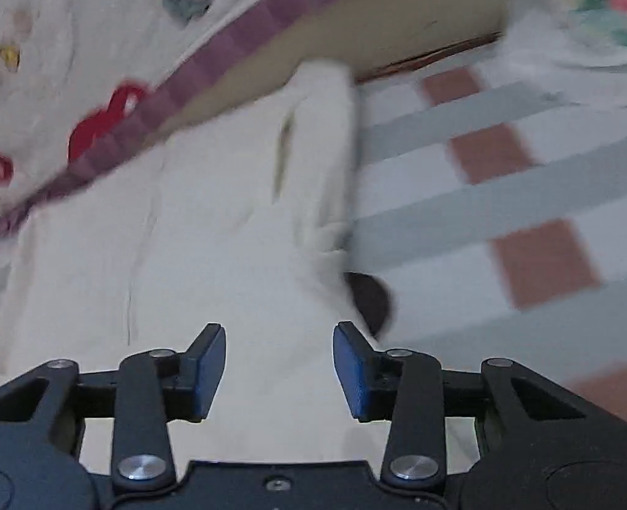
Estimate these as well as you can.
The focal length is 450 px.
Which one is more in the foreground, the point at (198, 75) or the point at (550, 94)? The point at (550, 94)
Is the point at (509, 376) farther from the camera than the point at (160, 212), or is it the other way around? The point at (160, 212)
how far between the point at (160, 212) and the point at (414, 148)
I need it in metres. 0.297 m
Depth reading at the point at (414, 148) in metres? 0.460 m
What depth does the camera see the point at (38, 178) at in metres? 0.669 m
Please tell me the depth of the point at (445, 331) as seen from the camera. I need it in metres. 0.323 m
